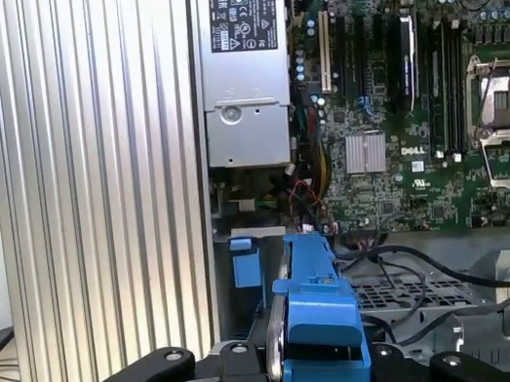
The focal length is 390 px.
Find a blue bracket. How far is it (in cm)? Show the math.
Pixel: (324, 314)
Edge pixels: (287, 332), (362, 326)
Apparent size = sqrt((362 - 287)^2 + (332 - 326)^2) = 75 px
Real size ≈ 2.0 cm
Depth = focal length * real size / apparent size = 390 * 2.0 / 75 = 10.4 cm
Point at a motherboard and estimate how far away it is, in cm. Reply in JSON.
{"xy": [438, 83], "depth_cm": 43.2}
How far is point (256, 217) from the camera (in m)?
0.362
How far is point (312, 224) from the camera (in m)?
0.405
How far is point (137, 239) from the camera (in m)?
0.481
